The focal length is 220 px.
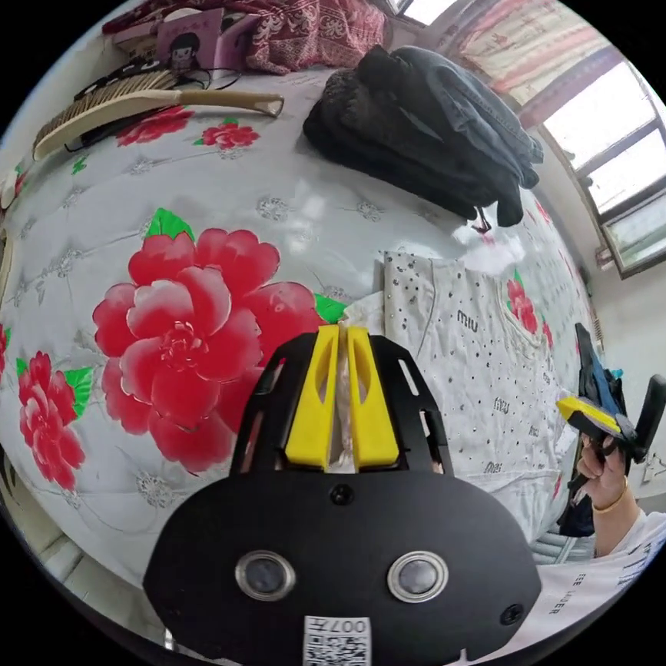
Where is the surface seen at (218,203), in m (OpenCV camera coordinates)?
(-0.116, -0.127, 0.175)

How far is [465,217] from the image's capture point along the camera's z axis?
31.9cm

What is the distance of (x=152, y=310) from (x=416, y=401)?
19.4 cm

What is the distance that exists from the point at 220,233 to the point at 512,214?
0.44 meters

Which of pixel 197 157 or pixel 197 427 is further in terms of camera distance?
pixel 197 157

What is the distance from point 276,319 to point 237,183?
15.8 cm

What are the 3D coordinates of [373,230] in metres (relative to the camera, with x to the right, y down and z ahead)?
(0.046, -0.119, 0.231)

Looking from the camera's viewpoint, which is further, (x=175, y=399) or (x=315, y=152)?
(x=315, y=152)

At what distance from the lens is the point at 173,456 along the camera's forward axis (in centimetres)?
12.2

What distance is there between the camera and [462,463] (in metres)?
0.20

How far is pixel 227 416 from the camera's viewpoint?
0.472 feet

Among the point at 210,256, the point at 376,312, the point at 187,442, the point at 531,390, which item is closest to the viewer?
the point at 187,442

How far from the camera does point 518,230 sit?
1.511ft

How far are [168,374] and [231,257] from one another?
0.11 meters

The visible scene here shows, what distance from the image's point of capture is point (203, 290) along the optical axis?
157 millimetres

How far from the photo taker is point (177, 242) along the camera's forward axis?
0.15m

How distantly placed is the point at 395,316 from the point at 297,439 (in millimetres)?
169

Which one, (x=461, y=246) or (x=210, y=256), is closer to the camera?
(x=210, y=256)

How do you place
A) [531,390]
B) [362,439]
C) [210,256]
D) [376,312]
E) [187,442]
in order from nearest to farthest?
[362,439]
[187,442]
[210,256]
[376,312]
[531,390]

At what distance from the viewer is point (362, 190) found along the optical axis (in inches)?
9.60

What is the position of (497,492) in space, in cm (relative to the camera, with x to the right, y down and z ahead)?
(24.7, 24.8, 21.5)

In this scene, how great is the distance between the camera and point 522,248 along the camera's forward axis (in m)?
0.43

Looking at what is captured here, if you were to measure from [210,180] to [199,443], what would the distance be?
0.25 m
